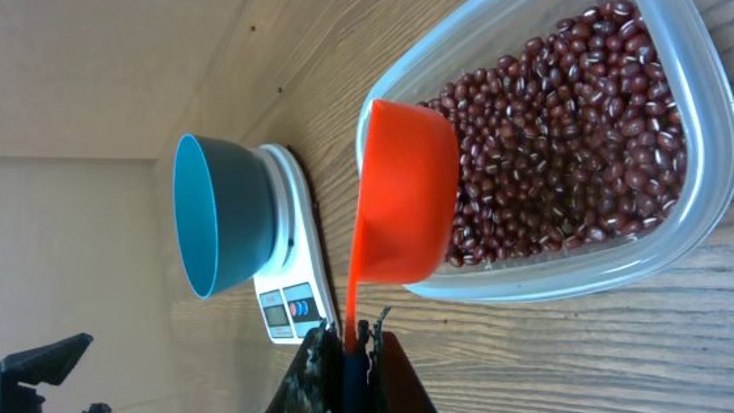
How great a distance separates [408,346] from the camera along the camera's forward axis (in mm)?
333

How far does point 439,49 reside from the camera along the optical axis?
19.0 centimetres

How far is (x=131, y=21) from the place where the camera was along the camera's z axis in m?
0.55

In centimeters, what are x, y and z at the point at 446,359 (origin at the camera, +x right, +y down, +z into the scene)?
(5.6, 10.7, 30.0)

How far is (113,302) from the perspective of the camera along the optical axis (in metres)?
1.04

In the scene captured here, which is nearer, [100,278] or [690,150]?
[690,150]

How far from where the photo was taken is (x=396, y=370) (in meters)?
0.07

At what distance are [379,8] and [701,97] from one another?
26.4 centimetres

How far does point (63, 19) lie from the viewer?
51.6cm

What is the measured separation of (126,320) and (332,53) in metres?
0.97

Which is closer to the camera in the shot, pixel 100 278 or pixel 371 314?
pixel 371 314

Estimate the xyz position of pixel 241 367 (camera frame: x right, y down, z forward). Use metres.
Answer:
(-0.195, 0.250, 0.665)

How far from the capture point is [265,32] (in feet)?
1.65

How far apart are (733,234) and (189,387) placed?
1045mm

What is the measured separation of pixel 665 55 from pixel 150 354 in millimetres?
1226

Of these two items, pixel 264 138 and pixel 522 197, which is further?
pixel 264 138

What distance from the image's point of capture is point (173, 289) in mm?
1043

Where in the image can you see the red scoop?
[406,193]
